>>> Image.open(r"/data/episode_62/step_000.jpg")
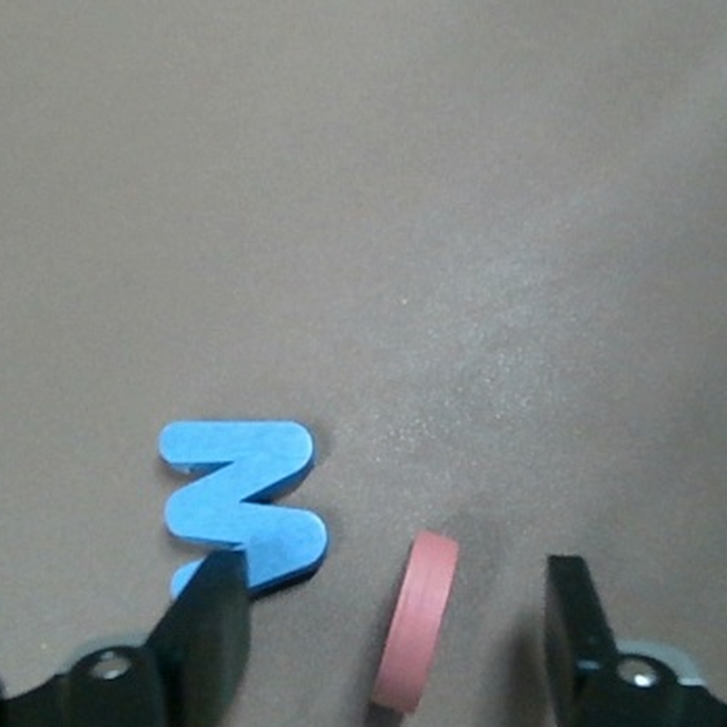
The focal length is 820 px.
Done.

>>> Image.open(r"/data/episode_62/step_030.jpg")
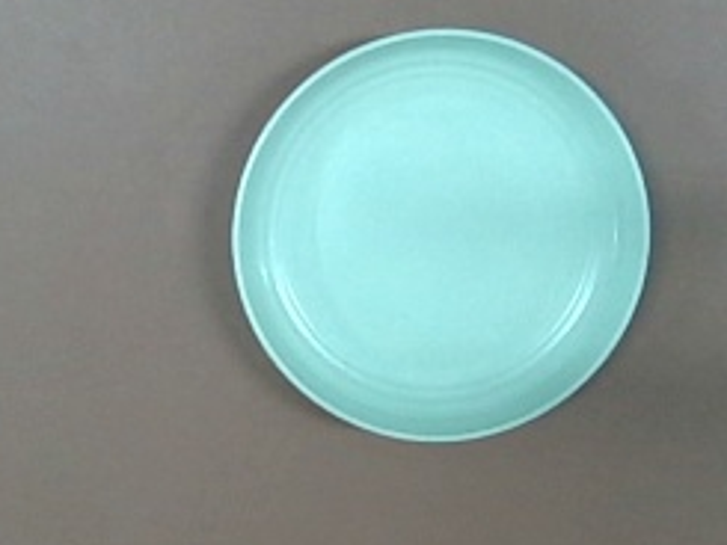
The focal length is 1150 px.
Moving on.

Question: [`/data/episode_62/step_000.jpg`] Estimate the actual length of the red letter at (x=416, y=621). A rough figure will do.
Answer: 30mm.

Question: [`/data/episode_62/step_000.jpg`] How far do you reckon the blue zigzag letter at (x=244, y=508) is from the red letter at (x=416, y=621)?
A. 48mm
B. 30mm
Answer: A. 48mm

